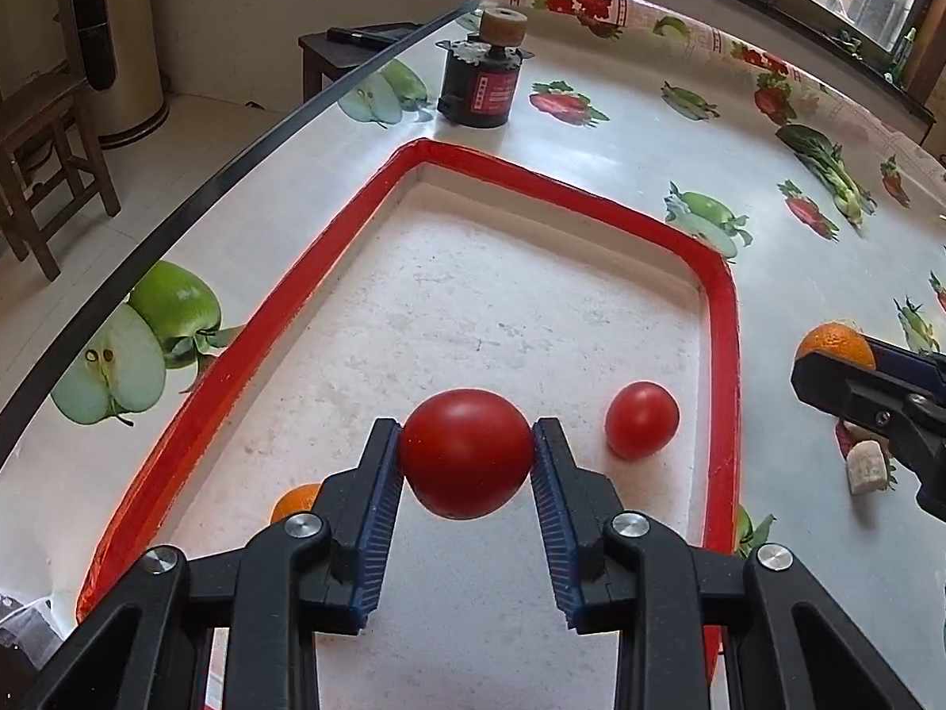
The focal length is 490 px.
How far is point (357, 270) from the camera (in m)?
0.25
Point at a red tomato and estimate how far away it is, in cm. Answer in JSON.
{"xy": [465, 453], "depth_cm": 10.3}
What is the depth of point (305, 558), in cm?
7.0
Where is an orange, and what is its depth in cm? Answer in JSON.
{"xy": [835, 339], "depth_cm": 13.8}
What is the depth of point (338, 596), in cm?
6.4
